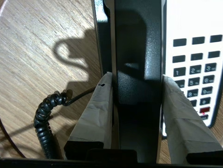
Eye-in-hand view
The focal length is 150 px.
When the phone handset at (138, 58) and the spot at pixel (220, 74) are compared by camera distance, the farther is the spot at pixel (220, 74).
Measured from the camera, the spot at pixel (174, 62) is 6.2 inches away.
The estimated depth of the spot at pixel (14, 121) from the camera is 7.9 inches.
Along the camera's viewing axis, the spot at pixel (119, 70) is 4.8 inches out.
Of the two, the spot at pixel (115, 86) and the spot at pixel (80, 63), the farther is the spot at pixel (80, 63).
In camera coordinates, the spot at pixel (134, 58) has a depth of 4.7 inches.
